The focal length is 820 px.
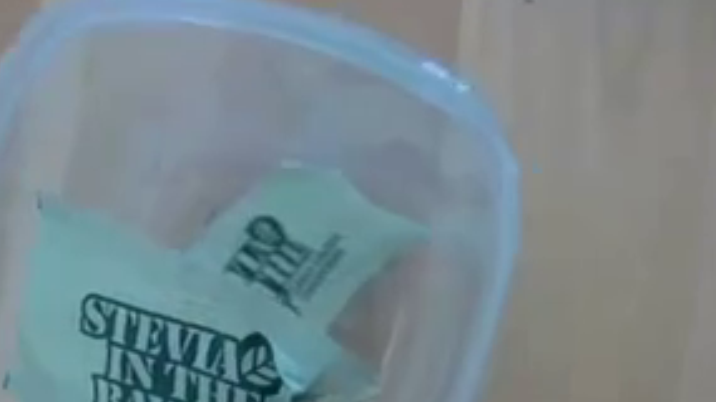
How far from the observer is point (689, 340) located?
0.547 feet

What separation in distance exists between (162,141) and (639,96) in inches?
3.72

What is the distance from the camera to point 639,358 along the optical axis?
0.166 meters

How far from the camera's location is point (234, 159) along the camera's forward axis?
0.165 m

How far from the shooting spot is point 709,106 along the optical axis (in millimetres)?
175

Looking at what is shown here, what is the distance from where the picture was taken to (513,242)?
0.169m

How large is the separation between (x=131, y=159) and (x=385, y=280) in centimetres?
6.0

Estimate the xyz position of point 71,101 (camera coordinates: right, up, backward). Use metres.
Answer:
(-0.063, 0.022, -0.175)

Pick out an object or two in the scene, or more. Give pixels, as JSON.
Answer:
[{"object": "clear bin", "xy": [445, 149]}]

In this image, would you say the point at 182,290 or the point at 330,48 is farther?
the point at 330,48

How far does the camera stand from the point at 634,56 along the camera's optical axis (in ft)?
0.582

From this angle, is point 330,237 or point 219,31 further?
point 219,31

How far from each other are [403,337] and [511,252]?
2.9cm

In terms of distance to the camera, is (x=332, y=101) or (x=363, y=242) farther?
(x=332, y=101)

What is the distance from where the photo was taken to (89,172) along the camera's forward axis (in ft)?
0.562

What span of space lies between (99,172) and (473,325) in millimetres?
84

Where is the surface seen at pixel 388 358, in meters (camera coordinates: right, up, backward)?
(0.005, -0.030, -0.156)

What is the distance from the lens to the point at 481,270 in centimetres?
16.4
